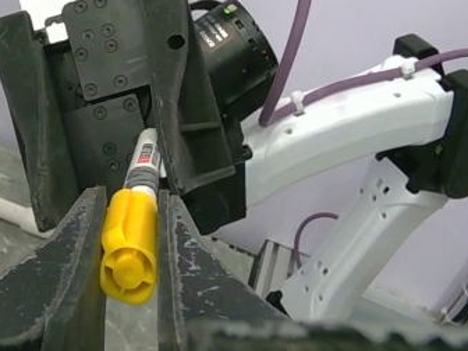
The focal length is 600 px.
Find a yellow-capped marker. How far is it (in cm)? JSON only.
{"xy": [128, 224], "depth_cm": 12.2}
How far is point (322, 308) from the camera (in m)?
0.58
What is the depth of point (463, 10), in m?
0.75
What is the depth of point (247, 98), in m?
0.38
